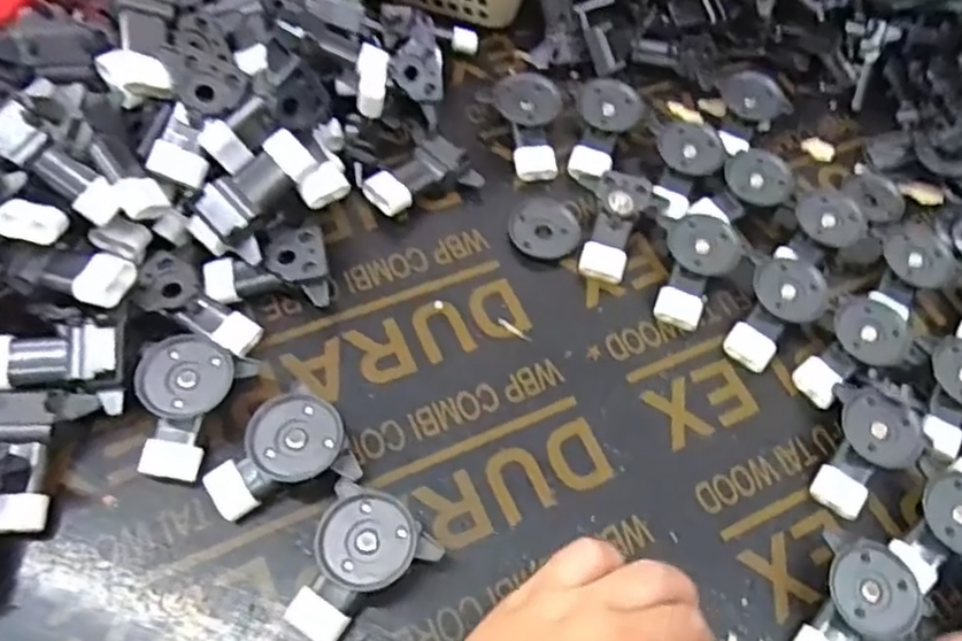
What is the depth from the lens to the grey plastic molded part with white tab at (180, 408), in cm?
36.6
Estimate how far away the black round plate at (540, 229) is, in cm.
45.9
